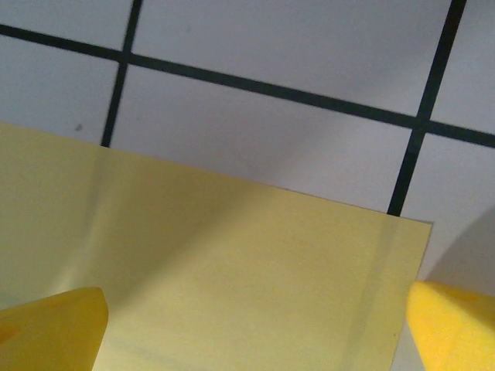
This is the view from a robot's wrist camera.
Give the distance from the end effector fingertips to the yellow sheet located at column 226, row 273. That's about 1.5 centimetres.
